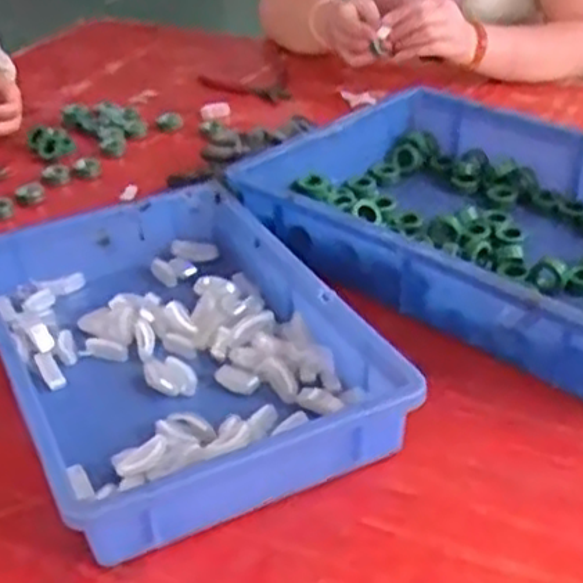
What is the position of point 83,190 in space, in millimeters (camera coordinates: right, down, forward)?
(-232, -112, 1020)

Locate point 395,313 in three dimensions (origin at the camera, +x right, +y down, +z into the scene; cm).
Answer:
(8.4, 1.8, 72.4)

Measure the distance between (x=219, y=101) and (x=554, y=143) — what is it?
1.576 feet

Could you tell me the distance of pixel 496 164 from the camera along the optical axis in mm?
943

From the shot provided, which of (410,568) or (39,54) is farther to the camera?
(39,54)

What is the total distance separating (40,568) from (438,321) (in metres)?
0.345

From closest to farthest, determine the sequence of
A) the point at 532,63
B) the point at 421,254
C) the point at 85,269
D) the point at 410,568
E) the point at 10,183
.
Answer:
the point at 410,568
the point at 421,254
the point at 85,269
the point at 10,183
the point at 532,63

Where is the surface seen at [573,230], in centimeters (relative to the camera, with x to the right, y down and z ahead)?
(26.3, -5.6, 83.9)

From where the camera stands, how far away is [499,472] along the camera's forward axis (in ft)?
1.955

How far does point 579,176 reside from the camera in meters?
0.872

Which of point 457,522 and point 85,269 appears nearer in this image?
point 457,522

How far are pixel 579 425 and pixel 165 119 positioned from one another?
66.5cm

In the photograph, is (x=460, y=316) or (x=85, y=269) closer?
(x=460, y=316)

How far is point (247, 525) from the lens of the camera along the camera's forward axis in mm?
573

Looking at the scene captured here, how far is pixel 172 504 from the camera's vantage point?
53.8 cm

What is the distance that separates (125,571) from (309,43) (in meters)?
1.128

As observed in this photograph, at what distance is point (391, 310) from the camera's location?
28.60 inches

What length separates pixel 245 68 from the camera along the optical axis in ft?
4.244

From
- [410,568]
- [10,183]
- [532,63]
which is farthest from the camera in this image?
[532,63]

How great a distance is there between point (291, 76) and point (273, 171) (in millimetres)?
408

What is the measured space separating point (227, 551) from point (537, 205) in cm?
50.9

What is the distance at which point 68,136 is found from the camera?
3.488 ft

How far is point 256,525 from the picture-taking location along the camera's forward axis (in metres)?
0.571
